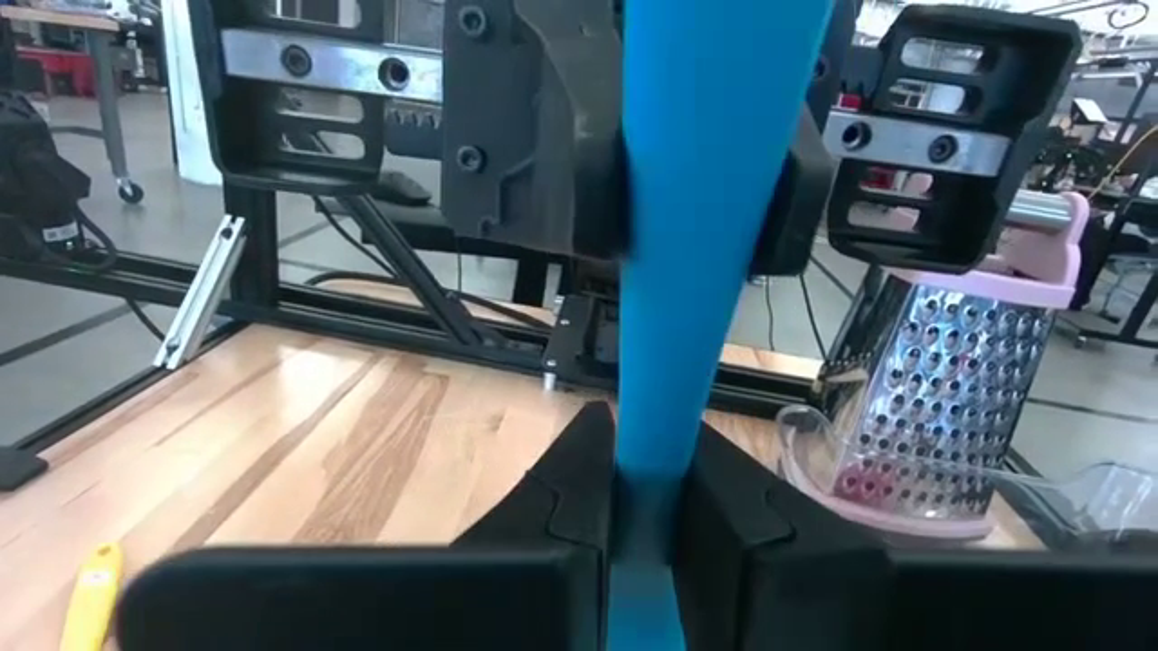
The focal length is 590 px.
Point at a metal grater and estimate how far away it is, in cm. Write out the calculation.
Position in the image: (927, 378)
Edges: (882, 511), (956, 292)
Size in the image = sqrt((956 - 882)^2 + (511 - 292)^2) = 231 px
True size ≈ 16.6 cm
Distance from the camera = focal length * true size / size in the image = 590 * 16.6 / 231 = 42.4 cm
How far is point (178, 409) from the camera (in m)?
0.444
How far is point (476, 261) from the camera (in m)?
0.894
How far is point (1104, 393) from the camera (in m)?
3.259
